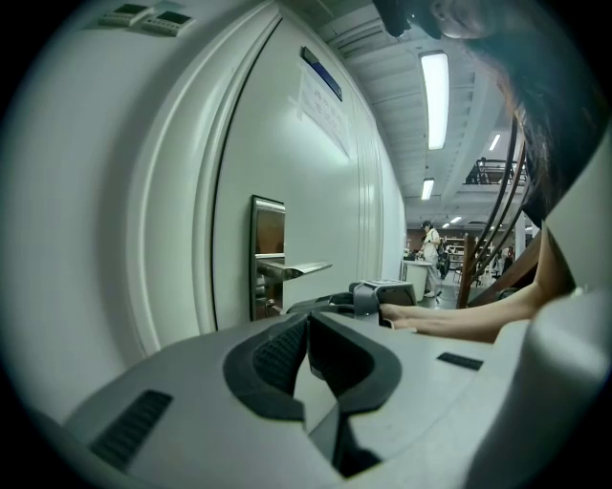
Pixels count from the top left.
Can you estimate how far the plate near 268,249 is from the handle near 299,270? 0.069 metres.
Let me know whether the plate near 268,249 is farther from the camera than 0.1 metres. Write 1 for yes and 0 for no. 1
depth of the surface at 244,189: 0.221 metres.
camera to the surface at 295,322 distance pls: 0.091 metres.
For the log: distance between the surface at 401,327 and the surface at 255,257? 0.229 metres.
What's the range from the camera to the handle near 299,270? 0.234 metres.
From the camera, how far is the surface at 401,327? 0.133 metres.
